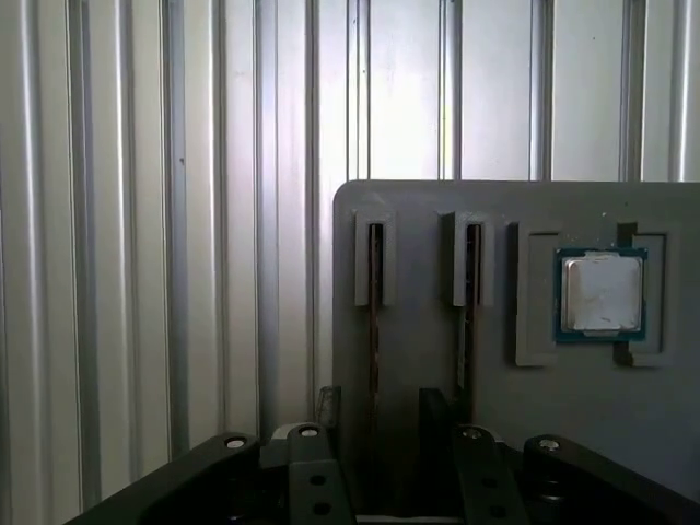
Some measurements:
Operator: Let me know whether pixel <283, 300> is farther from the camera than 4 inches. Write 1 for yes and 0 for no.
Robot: 1
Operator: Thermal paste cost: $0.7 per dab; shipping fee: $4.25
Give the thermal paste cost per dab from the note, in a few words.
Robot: $0.7 per dab
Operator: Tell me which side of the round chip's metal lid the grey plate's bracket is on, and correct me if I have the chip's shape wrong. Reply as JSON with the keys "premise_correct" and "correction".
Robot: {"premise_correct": false, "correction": "The chip is square, not round, and there are brackets on both its left and right sides."}
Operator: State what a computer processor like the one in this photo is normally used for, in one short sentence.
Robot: It carries out the instructions that run a computer's programs.
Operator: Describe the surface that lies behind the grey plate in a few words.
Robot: A ridged, silvery metal surface.
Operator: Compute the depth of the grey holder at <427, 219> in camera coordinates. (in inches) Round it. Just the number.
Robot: 7
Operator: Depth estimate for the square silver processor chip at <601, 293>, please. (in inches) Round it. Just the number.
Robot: 7
